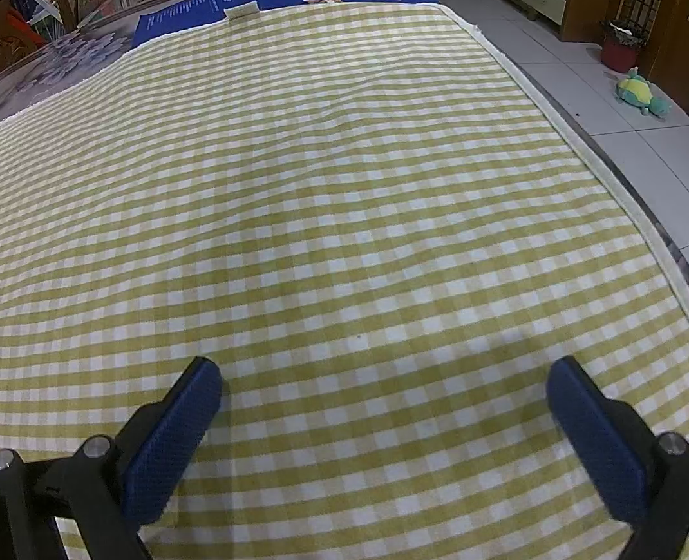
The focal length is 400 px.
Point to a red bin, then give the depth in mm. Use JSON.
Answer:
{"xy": [620, 51], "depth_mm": 1442}

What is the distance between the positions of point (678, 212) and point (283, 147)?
151.3cm

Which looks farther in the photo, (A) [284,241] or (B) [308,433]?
(A) [284,241]

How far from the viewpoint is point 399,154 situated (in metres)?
0.16

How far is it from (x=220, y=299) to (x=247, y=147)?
7.9 cm

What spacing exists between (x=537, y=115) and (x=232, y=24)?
21.7cm

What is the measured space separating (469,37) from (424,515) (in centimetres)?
26.7

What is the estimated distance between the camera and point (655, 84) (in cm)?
147.1

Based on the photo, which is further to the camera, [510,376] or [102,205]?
[102,205]

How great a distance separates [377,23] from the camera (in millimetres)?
227

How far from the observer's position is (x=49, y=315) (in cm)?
13.4

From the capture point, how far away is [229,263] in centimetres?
14.0

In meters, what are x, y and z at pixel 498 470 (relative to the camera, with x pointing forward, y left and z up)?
(0.096, -0.041, -0.054)

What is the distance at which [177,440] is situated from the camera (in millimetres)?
85

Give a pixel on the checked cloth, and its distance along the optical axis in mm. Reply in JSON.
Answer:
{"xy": [292, 180], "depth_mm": 159}

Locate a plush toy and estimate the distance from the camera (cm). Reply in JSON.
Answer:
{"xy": [642, 93], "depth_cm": 131.3}

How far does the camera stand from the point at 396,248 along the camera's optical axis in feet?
0.45

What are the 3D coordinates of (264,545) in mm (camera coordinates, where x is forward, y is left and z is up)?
(91, 24, -74)

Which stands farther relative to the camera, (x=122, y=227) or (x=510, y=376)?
(x=122, y=227)

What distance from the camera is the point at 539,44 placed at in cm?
170.3
